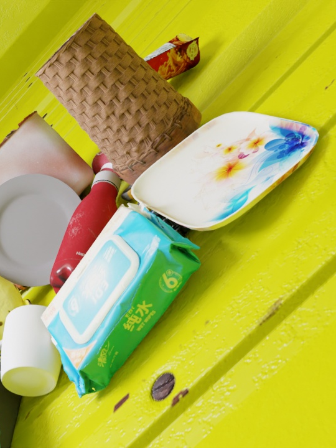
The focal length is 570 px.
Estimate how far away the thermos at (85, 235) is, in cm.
83.5
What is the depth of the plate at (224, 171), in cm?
66.8
